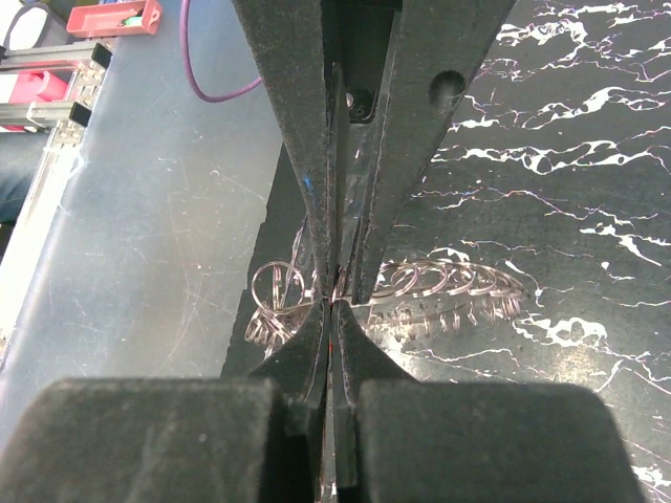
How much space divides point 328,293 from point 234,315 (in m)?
0.350

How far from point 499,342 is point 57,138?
0.744 metres

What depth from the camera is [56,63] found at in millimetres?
707

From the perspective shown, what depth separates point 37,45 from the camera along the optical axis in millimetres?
1743

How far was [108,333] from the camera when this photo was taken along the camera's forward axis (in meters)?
0.537

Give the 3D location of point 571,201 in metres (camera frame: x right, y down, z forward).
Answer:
(0.213, -0.049, 0.368)

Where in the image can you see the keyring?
(451,283)

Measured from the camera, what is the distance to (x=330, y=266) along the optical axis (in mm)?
136

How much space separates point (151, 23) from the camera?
0.641 metres

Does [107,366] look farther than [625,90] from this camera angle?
Yes

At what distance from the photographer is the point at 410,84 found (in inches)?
3.64

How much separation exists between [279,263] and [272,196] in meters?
0.084

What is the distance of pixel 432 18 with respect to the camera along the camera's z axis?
0.265 ft

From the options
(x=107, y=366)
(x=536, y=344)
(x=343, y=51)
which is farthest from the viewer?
(x=107, y=366)

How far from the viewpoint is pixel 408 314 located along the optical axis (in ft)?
1.308

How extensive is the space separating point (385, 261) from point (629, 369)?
224mm

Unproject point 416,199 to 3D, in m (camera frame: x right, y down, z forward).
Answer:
(0.083, -0.058, 0.423)
